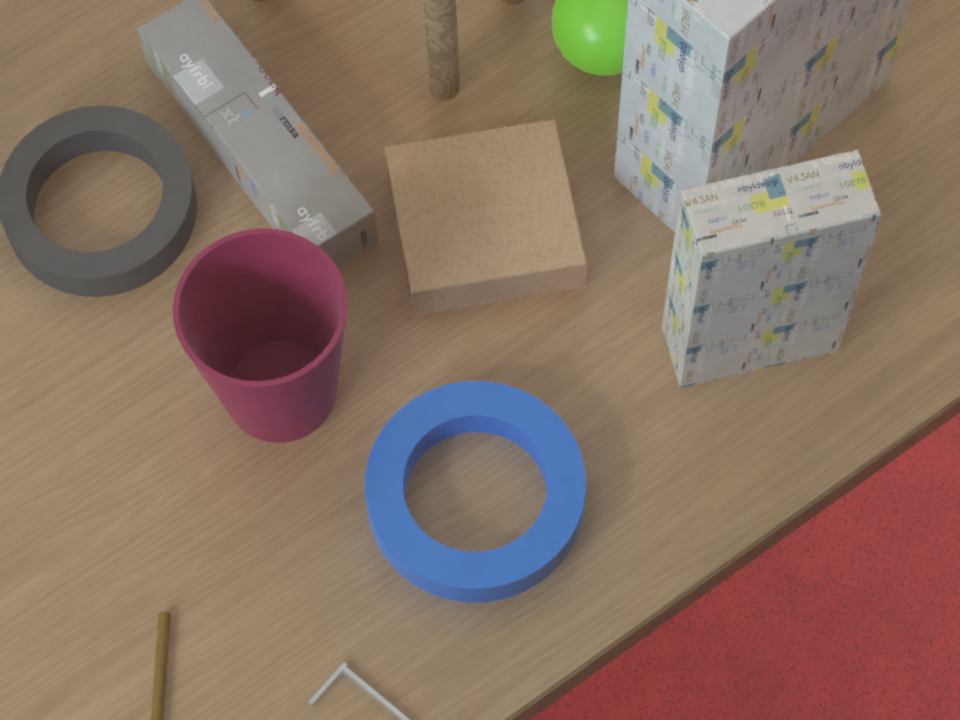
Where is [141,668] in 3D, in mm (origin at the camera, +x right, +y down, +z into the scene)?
(-175, 160, 1176)

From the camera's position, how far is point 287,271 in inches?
46.49

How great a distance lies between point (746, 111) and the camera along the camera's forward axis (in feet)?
3.794

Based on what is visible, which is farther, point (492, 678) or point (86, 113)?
point (86, 113)

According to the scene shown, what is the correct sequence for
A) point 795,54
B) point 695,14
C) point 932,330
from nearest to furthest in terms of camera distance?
point 695,14, point 795,54, point 932,330

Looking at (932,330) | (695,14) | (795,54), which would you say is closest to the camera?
(695,14)

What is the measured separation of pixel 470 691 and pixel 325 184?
288 millimetres

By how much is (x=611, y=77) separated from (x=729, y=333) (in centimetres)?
20.7

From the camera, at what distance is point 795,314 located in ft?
3.864

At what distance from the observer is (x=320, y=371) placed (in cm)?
113.9

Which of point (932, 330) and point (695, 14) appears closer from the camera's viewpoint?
point (695, 14)

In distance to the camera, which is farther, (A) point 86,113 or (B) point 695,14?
(A) point 86,113

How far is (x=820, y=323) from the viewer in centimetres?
119.7

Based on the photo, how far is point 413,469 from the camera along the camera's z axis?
1217 millimetres

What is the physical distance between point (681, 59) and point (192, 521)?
355 mm

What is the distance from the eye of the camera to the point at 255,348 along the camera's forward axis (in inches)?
48.92

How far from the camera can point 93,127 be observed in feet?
4.187

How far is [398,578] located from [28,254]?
27.3 centimetres

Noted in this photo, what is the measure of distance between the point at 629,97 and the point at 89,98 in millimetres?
326

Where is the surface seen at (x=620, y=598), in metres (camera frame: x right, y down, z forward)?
(0.073, 0.125, 1.187)

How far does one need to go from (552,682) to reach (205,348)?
0.820 ft

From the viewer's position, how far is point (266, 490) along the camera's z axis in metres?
1.214

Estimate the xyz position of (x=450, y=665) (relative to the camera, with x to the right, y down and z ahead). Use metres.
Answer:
(-0.015, 0.158, 1.174)
